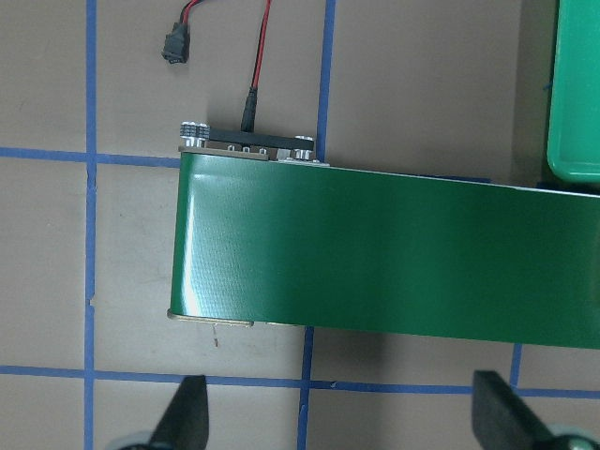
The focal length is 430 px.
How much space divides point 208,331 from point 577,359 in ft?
1.389

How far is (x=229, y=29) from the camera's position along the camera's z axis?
442 mm

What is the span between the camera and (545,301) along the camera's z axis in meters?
0.412

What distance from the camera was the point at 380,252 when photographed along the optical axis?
0.401 meters

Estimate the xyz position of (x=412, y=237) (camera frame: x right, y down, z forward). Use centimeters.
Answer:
(10.2, 1.0, 40.0)

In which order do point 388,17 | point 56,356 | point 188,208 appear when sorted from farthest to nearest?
1. point 56,356
2. point 388,17
3. point 188,208

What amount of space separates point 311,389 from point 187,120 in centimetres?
32.5

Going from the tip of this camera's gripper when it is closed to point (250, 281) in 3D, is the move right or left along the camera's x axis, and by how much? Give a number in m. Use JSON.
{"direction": "left", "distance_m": 0.060}

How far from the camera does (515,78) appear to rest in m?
0.458

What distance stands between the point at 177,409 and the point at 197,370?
38.9 cm

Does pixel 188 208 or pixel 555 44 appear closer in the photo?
pixel 188 208

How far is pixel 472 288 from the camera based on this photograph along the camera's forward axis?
40.8cm

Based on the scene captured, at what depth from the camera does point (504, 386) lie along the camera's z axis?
0.428 feet

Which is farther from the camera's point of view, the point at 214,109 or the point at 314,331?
the point at 314,331

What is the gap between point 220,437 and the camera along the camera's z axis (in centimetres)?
49.7

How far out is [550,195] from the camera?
1.314 feet

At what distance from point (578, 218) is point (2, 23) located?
593 mm

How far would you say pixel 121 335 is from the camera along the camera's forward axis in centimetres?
47.8

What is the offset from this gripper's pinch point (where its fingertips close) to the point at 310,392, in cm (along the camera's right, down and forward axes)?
(-0.3, 13.1, 33.3)

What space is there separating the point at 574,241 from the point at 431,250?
0.135 metres

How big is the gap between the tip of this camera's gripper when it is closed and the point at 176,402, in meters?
0.060

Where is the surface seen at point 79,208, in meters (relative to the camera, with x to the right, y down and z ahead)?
(-0.236, -0.019, 0.459)

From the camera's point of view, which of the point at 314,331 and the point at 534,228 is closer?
the point at 534,228

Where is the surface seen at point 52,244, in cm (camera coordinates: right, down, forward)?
(-26.6, 1.9, 46.3)

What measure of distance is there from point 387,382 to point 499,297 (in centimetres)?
16.5

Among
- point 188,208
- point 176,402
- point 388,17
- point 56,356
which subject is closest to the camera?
point 176,402

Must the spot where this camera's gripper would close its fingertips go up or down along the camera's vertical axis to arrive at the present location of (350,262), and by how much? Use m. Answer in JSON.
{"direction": "up", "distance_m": 0.025}
